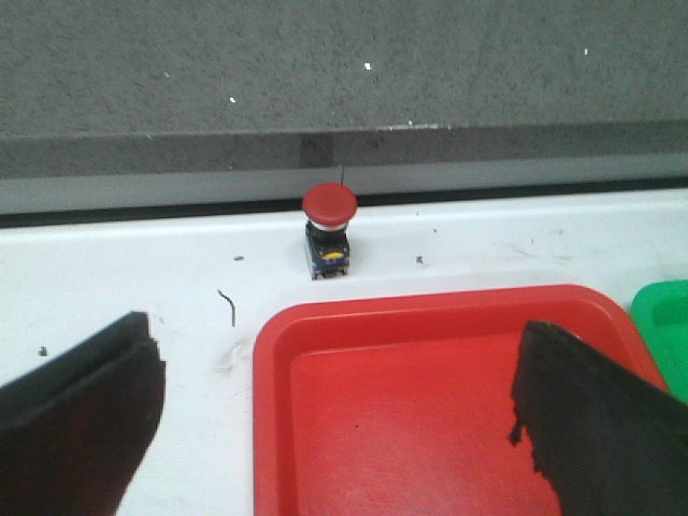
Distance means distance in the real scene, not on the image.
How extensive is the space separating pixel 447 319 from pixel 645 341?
13.5 cm

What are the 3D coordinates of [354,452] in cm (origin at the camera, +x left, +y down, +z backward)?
(-0.6, 13.8, -33.6)

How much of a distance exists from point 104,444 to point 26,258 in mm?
400

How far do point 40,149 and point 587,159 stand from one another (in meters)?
0.44

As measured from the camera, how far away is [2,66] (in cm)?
41.2

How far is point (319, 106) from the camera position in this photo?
409mm

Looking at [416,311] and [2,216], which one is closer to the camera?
[416,311]

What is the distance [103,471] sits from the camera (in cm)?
7.9

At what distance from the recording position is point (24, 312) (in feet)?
1.27

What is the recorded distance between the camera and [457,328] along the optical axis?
1.260ft

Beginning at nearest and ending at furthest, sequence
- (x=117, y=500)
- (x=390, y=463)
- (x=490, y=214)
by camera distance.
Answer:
1. (x=117, y=500)
2. (x=390, y=463)
3. (x=490, y=214)

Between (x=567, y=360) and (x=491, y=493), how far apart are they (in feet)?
0.93

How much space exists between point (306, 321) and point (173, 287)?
0.385ft

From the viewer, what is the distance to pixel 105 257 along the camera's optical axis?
0.42 metres

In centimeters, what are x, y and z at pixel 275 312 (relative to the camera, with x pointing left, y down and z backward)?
(5.3, 5.9, -40.0)

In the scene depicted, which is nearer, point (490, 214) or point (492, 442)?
point (492, 442)

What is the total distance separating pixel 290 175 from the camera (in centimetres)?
43.4

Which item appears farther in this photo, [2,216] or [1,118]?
[2,216]

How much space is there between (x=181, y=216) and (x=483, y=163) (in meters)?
0.26

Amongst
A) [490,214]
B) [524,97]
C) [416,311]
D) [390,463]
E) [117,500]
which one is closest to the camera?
[117,500]

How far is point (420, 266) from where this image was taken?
43.6 cm

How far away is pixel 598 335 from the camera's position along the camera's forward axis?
14.97 inches

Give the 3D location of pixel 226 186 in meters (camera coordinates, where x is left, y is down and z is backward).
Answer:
(0.098, -0.039, -0.436)
